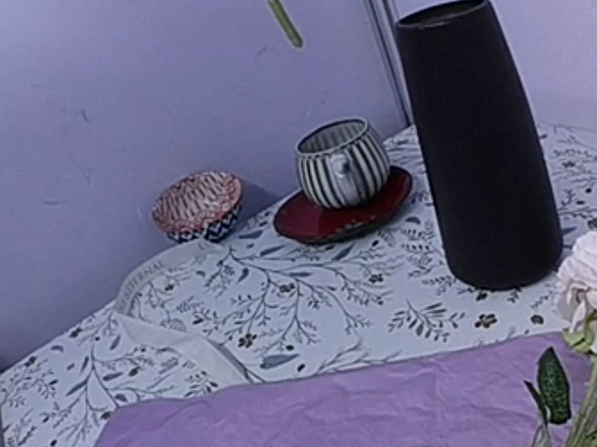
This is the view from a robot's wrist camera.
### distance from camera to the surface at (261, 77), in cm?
about 80 centimetres

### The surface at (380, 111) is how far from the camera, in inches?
about 35 inches

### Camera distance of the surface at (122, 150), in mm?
about 728 millimetres

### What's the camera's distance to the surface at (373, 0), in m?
about 0.83 metres

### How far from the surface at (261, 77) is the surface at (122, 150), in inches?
about 8 inches

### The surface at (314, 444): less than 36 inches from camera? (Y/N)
Y

